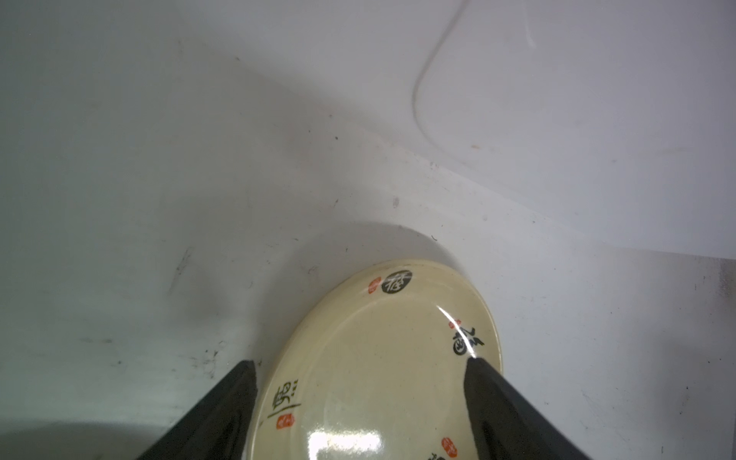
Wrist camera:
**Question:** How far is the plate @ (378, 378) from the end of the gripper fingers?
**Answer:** Approx. 54 mm

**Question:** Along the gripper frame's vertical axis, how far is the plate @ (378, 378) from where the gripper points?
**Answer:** Down: 45 mm

